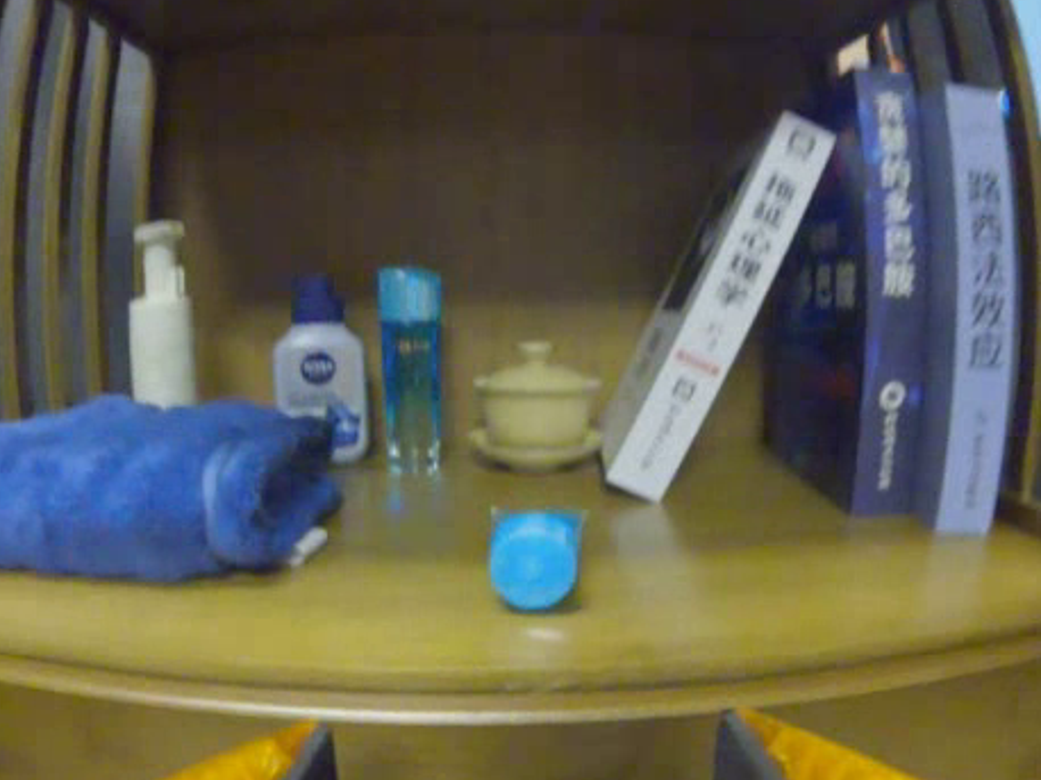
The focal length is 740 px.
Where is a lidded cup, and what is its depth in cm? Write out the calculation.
Pixel: (535, 405)
Edge pixels: (475, 404), (595, 409)
Apparent size = √((595 − 475)² + (409 − 404)²) = 120 px
Actual size ≈ 7.3 cm
Distance from the camera = focal length × actual size / apparent size = 740 × 7.3 / 120 = 45.0 cm
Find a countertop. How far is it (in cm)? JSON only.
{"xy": [780, 603], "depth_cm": 26.3}
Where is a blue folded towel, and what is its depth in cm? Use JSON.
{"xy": [123, 485], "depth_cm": 25.5}
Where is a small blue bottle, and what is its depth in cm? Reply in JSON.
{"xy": [535, 558], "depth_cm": 25.6}
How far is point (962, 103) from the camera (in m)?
0.28
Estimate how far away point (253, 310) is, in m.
0.52
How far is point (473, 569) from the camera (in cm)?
30.2
